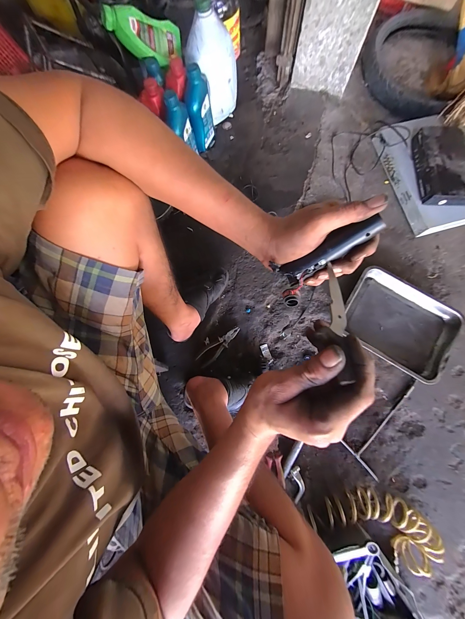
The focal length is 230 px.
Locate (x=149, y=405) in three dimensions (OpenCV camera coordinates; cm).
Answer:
(-16.0, 18.6, 44.2)

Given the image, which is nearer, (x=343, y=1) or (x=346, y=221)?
(x=346, y=221)

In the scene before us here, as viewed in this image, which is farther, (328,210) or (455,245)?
(455,245)

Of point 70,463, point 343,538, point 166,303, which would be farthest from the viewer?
point 343,538

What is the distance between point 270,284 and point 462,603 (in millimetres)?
1019

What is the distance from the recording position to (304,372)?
0.657ft

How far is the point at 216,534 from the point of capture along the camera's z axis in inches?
10.71

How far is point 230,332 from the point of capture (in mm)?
757

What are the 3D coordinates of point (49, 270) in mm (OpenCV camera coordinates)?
(-227, -49, 284)

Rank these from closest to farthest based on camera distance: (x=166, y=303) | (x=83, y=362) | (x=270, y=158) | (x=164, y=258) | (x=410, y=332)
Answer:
(x=83, y=362), (x=164, y=258), (x=166, y=303), (x=410, y=332), (x=270, y=158)

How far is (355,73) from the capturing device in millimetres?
948

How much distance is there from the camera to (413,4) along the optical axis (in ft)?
3.096

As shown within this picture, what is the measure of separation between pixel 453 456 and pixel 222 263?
3.075ft

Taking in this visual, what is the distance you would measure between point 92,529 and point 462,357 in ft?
3.357

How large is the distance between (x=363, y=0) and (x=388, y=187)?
21.04 inches

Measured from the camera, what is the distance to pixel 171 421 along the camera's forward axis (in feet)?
1.476

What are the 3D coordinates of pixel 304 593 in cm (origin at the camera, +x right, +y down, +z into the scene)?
(8.9, 35.0, 28.2)

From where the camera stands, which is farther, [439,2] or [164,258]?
[439,2]

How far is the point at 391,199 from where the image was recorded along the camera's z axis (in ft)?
2.854

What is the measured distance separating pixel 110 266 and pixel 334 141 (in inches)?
39.53

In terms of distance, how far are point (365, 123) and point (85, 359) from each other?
122.8 centimetres

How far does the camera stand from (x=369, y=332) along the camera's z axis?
0.763 metres

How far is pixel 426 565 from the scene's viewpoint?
0.609 metres
